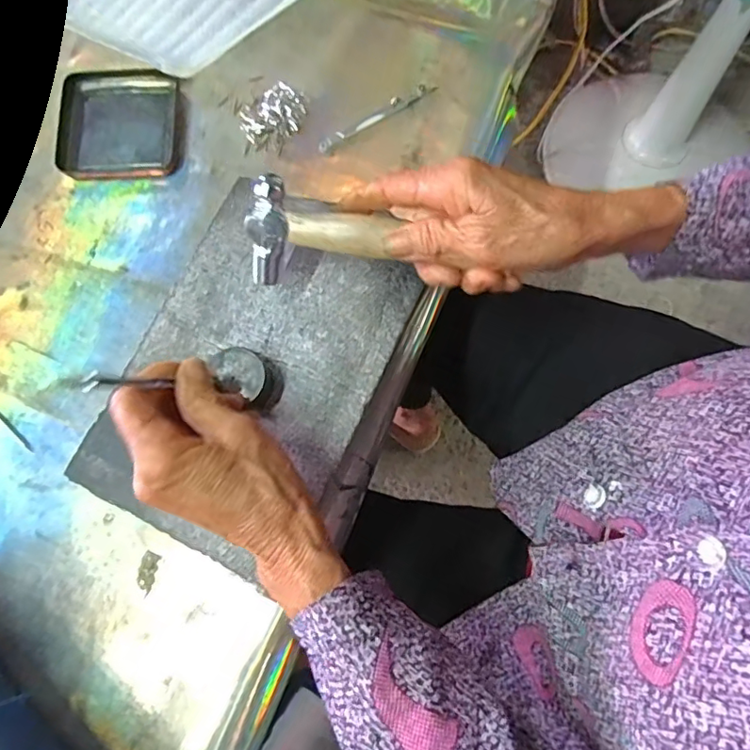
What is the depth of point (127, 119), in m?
0.45
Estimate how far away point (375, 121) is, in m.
0.44
